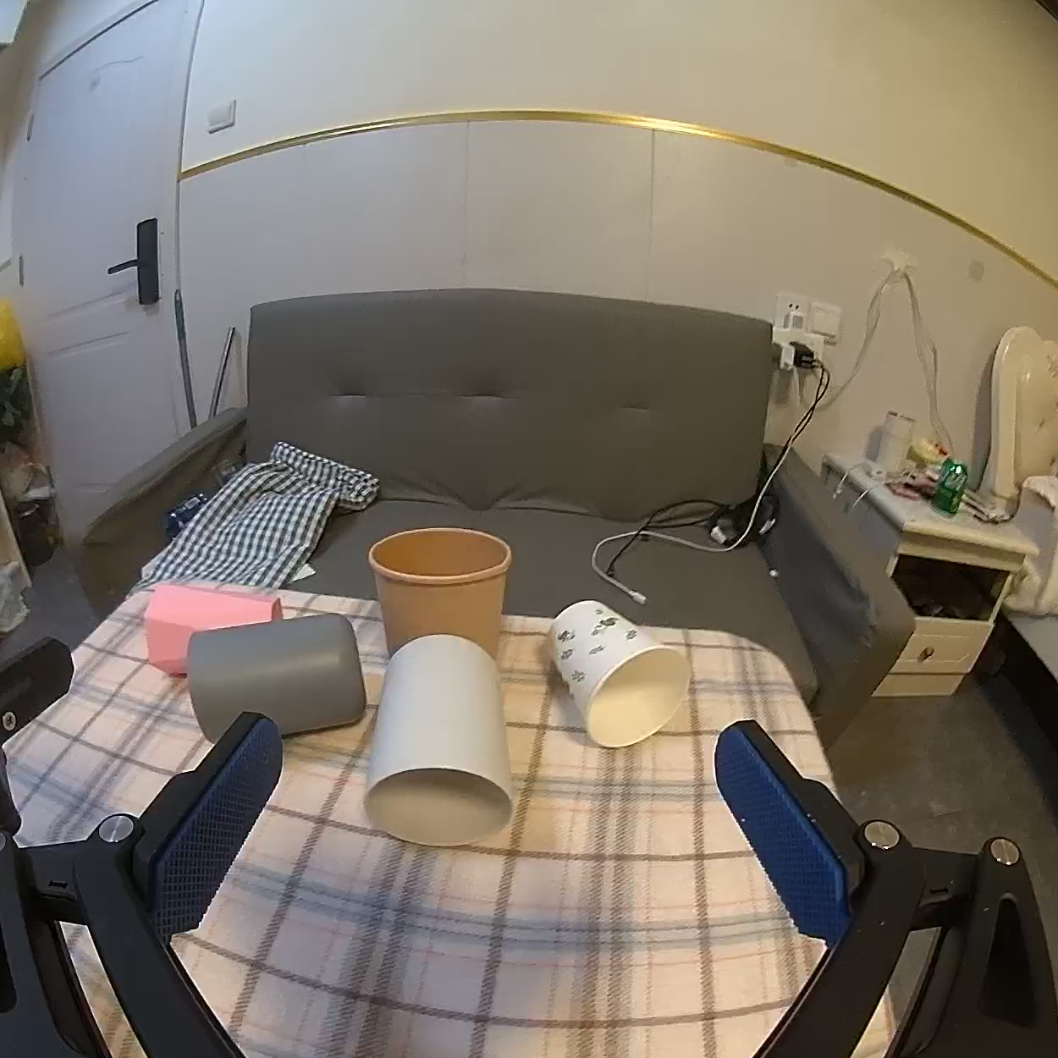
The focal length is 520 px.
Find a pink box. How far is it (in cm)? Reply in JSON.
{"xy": [179, 608], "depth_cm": 31.1}
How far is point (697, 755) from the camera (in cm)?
29.6
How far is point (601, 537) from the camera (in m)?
0.976
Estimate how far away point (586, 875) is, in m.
0.228
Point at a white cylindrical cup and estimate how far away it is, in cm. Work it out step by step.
Location: (438, 785)
Opposite edges: (372, 740), (506, 740)
Span in pixels = 506 - 372 = 134 px
Actual span ≈ 6.4 cm
Depth = focal length * actual span / span in pixels = 520 * 6.4 / 134 = 24.8 cm
